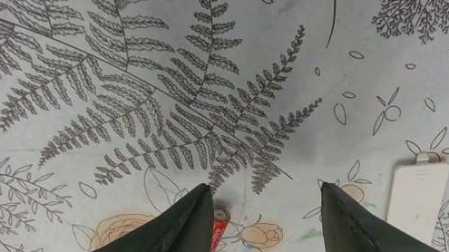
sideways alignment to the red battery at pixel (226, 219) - left: 2 centimetres
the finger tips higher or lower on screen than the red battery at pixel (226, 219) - higher
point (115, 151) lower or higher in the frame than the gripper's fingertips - higher
